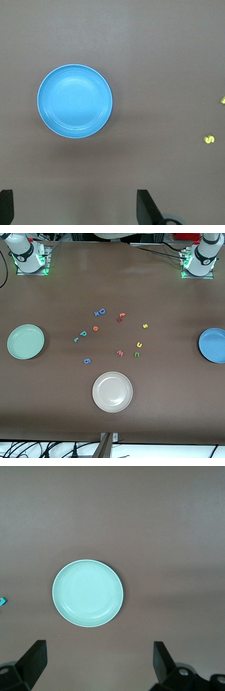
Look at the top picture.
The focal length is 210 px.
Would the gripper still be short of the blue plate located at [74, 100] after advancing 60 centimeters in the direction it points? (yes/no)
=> no
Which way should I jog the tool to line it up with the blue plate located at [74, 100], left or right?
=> left
